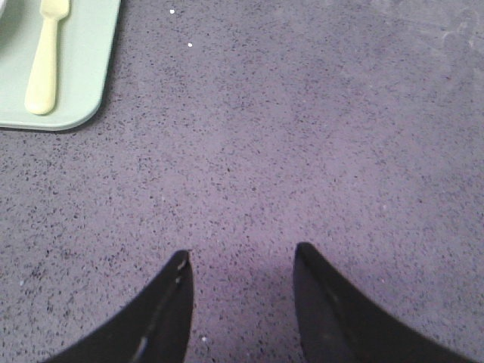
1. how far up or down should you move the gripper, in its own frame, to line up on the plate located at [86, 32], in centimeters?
The gripper's vertical error to the plate located at [86, 32], expressed in its own frame, is 7.1 centimeters up.
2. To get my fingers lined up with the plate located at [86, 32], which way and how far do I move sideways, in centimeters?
The left/right gap between the gripper fingers and the plate located at [86, 32] measures 14.9 centimeters left.
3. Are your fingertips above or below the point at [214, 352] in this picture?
In the picture, the fingertips are above the point at [214, 352].
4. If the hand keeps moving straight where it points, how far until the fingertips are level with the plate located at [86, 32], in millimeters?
The axial distance from the jaws to the plate located at [86, 32] is 279 millimeters.
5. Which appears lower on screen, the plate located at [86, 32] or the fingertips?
In the frame, the fingertips appear lower than the plate located at [86, 32].
